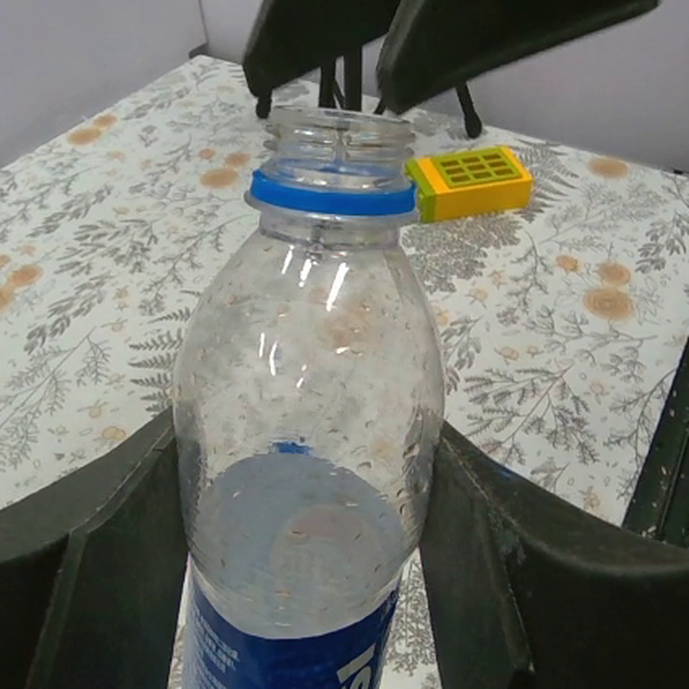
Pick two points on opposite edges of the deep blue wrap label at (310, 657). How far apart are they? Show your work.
Actual span ≈ 4.3 cm
Edges: (186, 652), (382, 661)
Span in pixels = √((382 − 186)² + (661 − 652)²) = 196 px
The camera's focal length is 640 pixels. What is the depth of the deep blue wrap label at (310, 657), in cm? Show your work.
Depth = focal length × actual span / span in pixels = 640 × 4.3 / 196 = 14.0 cm
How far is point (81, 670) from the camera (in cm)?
7.5
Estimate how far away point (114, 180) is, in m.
0.68
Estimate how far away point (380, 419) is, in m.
0.11
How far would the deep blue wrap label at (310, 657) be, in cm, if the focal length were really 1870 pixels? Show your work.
Depth = focal length × actual span / span in pixels = 1870 × 4.3 / 196 = 41.0 cm
